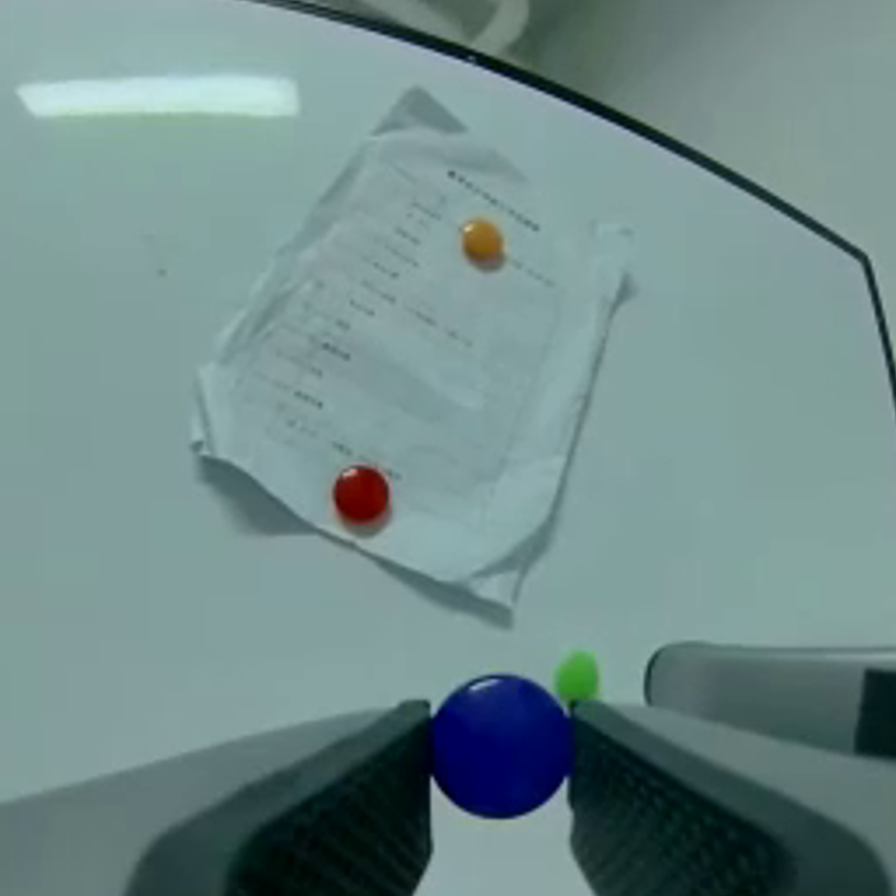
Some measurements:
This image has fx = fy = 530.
Camera-to-blue magnet range? The blue magnet is at a depth of 11.0 cm.
Is the breadth of the paper sheet smaller than 8.4 cm? No
Using depth, how far is the paper sheet at (400, 358) from the blue magnet at (502, 750)? The paper sheet at (400, 358) and the blue magnet at (502, 750) sit about 23.1 cm from each other.
